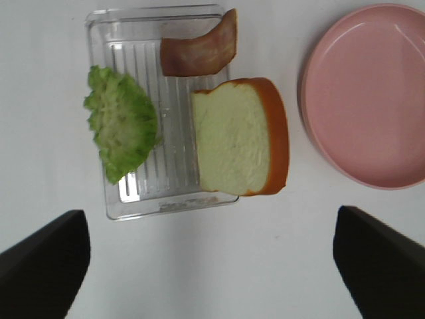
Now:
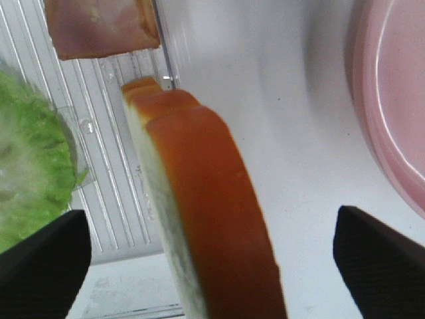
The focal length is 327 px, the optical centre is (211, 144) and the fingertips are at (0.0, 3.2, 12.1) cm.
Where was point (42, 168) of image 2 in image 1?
[139, 132]
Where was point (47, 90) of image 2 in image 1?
[148, 91]
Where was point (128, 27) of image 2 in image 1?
[200, 64]
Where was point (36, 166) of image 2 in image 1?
[136, 130]
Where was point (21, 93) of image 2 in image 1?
[137, 89]
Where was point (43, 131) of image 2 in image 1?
[144, 111]
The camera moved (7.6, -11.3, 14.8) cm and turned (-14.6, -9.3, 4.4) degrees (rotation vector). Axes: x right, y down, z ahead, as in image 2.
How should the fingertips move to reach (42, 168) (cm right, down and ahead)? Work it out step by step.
Same point in image 1: (139, 132)
Lens distortion: small
With the camera's turn undone = (139, 132) rotated by (14.6, 9.3, -4.4) degrees = (188, 51)
Parallax in x = 188 - 42 = 146 px
Pixels from centre = 188 - 211 = -23 px
Depth = (focal length * move right - pixels from centre * move ahead) / parallax = (327 * 7.6 - (-23) * 14.8) / 146 = (2485.2 - (-340.4)) / 146 = 2825.6 / 146 = 19.4 cm
Right of the camera = (x - centre x) * depth / focal length = (42 - 211) * 19.4 / 327 = -10.0 cm
Down from the camera = (y - centre y) * depth / focal length = (168 - 144) * 19.4 / 327 = 1.4 cm
From the fingertips = (right, down, depth) - fingertips = (-10.0, 1.4, 19.4) - (0.0, 3.2, 12.1) = (-10.0, -1.8, 7.3) cm
Between the fingers? no
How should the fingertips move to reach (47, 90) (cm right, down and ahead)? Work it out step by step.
Same point in image 1: (148, 91)
Lens distortion: small
With the camera's turn undone = (148, 91) rotated by (14.6, 9.3, -4.4) degrees = (192, 5)
Parallax in x = 192 - 47 = 145 px
Pixels from centre = 192 - 211 = -19 px
Depth = (focal length * move right - pixels from centre * move ahead) / parallax = (327 * 7.6 - (-19) * 14.8) / 145 = (2485.2 - (-281.2)) / 145 = 2766.4 / 145 = 19.1 cm
Right of the camera = (x - centre x) * depth / focal length = (47 - 211) * 19.1 / 327 = -9.6 cm
Down from the camera = (y - centre y) * depth / focal length = (90 - 144) * 19.1 / 327 = -3.2 cm
From the fingertips = (right, down, depth) - fingertips = (-9.6, -3.2, 19.1) - (0.0, 3.2, 12.1) = (-9.6, -6.4, 7.0) cm
Between the fingers? no
